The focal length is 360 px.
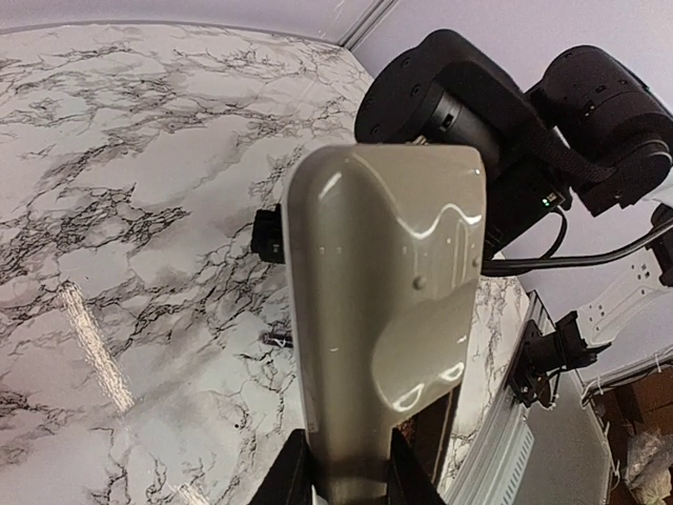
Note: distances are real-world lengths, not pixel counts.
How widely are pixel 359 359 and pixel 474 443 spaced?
1.336 ft

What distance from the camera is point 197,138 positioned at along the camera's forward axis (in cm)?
34.1

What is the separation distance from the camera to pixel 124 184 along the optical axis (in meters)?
0.267

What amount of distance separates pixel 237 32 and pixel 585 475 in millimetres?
1070

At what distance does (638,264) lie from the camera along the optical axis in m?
0.323

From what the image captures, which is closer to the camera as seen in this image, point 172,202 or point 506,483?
point 172,202

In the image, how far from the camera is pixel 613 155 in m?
0.130

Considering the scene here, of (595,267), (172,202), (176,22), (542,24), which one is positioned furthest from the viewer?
(595,267)

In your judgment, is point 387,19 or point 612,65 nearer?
point 612,65

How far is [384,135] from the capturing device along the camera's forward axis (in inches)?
5.75

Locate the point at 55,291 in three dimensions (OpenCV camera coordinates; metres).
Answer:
(-0.205, 0.023, 0.195)

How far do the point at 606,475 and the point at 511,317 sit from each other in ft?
1.814

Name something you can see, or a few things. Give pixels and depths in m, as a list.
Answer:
- remote (384, 305): 0.064 m
- battery (277, 338): 0.293 m

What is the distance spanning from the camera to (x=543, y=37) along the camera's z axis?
0.522m

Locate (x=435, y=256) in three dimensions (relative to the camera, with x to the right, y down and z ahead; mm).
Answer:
(17, -1, 65)

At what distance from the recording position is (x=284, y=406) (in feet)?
0.881

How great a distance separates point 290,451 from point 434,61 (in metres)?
0.149

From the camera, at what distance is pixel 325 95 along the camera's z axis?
0.548 m
